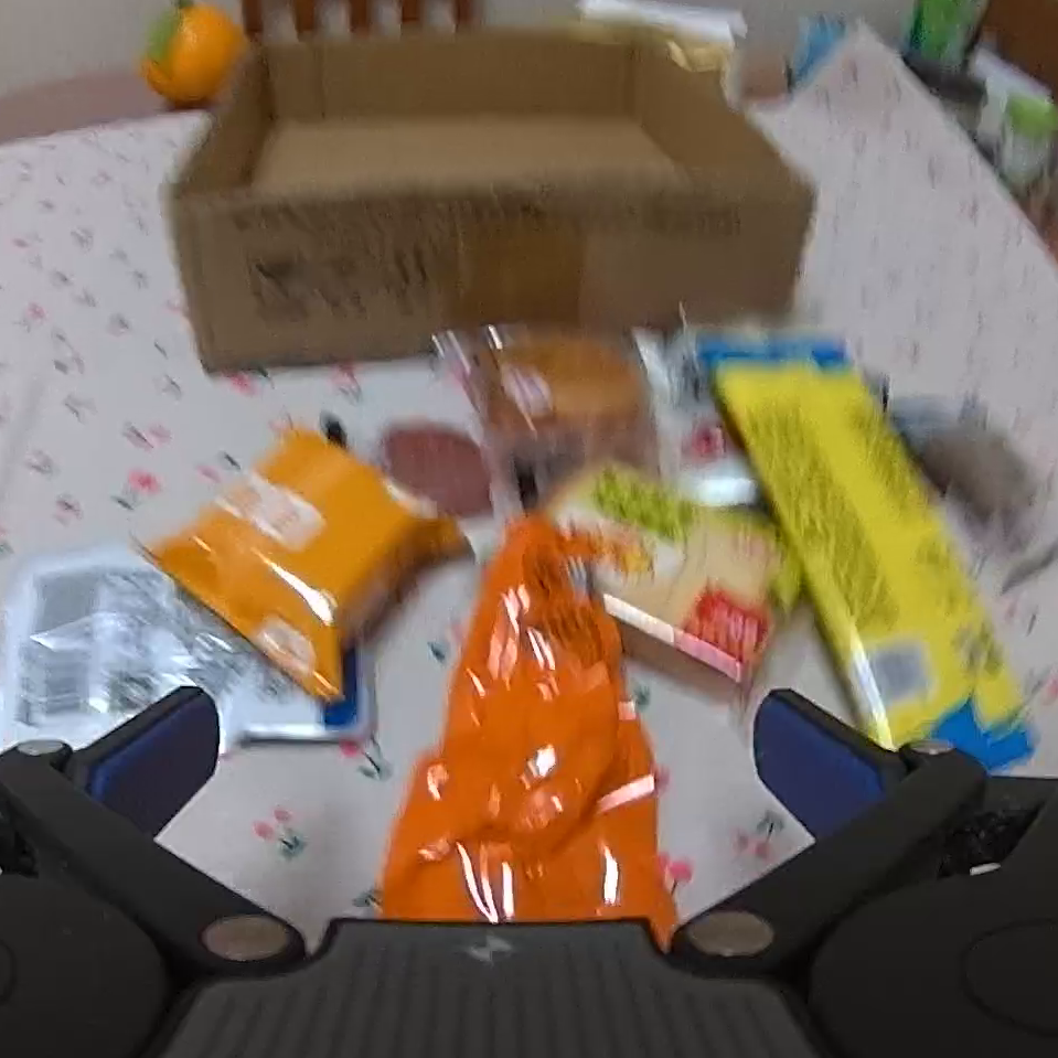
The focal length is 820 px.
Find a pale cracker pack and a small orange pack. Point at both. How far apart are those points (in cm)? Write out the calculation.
Pale cracker pack: pixel (675, 572), depth ~ 23.9 cm
Small orange pack: pixel (300, 549), depth ~ 21.9 cm
Gap in the image plane ~ 10.7 cm
Depth gap = 23.9 - 21.9 = 2.0 cm
Straight-line distance = sqrt(gap in the image plane**2 + depth gap**2) = sqrt(10.7**2 + 2.0**2) = 10.9 cm
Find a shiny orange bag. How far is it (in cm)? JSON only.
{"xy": [532, 754], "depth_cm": 19.8}
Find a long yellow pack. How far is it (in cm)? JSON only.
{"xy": [863, 522], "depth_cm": 24.4}
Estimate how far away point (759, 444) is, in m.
0.26
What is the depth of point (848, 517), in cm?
24.4
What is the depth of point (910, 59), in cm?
50.9
